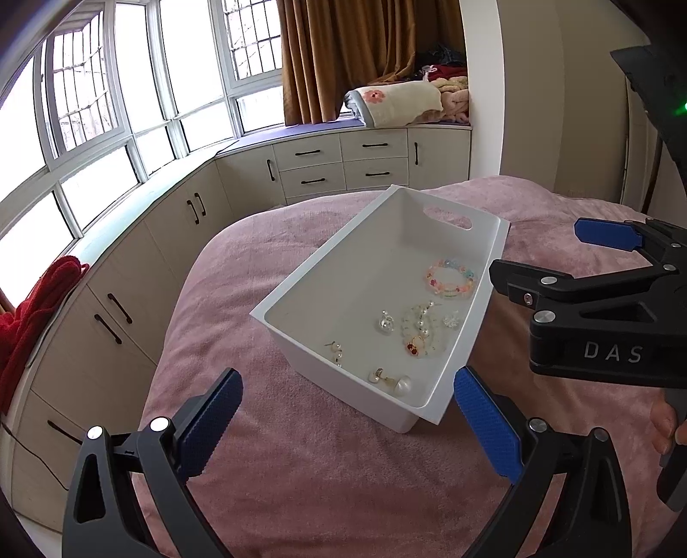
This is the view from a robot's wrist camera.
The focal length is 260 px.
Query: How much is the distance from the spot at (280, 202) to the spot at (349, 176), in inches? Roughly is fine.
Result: roughly 17 in
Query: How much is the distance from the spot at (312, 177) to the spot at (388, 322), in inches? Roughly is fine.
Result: roughly 48 in
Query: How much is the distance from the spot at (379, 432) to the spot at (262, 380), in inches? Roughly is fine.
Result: roughly 6 in
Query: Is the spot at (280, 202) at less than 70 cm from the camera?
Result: No
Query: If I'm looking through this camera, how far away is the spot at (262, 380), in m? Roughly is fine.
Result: Approximately 0.28 m.
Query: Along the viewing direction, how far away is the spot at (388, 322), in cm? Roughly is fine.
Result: 32 cm.
